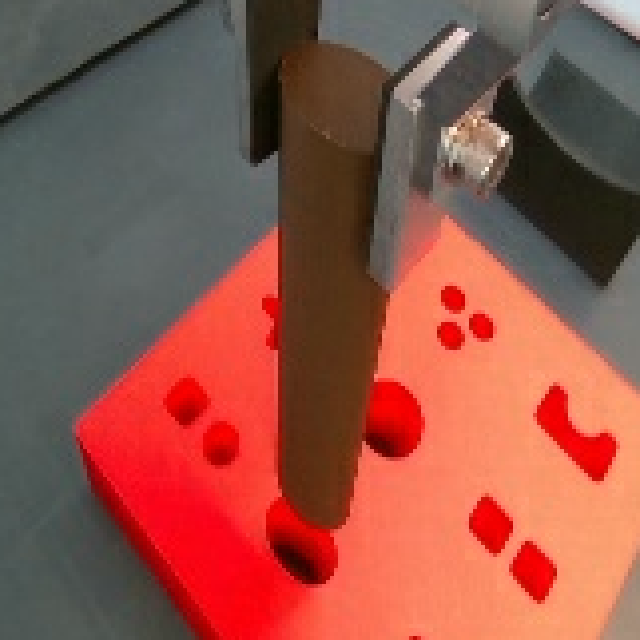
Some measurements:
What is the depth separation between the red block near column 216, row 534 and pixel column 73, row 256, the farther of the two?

11.4 cm.

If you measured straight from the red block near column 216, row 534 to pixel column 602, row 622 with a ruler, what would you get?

18.0 cm.

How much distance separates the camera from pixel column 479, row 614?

28.5 cm.

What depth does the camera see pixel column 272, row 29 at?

13.6 cm.

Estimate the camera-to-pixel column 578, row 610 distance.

29.2 cm.

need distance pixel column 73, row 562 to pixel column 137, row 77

28.7 cm.

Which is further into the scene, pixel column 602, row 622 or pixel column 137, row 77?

Pixel column 137, row 77.

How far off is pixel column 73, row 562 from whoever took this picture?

31.6 cm.

